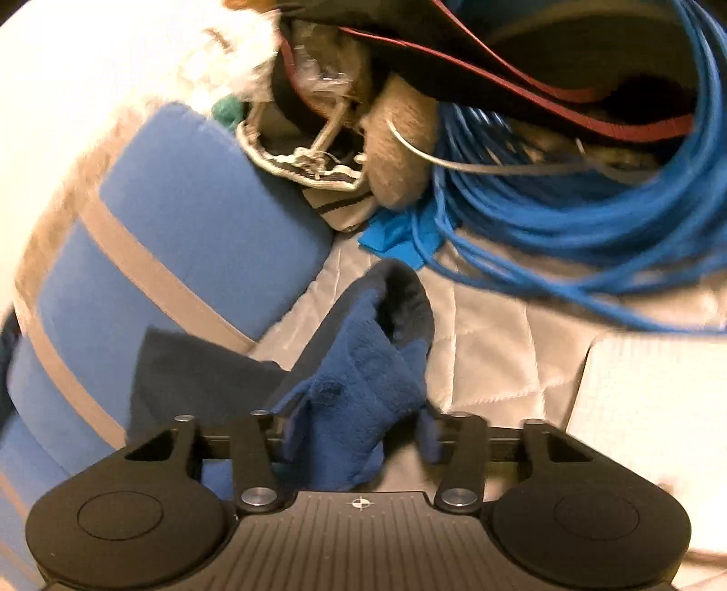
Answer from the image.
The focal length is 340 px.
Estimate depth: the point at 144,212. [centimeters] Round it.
34 cm.
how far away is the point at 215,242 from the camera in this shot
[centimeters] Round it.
36 cm.
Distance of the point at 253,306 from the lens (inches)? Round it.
15 in.
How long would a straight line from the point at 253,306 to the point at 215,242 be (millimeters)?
88 mm.
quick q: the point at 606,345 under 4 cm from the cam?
No.
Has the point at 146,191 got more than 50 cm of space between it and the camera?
No.
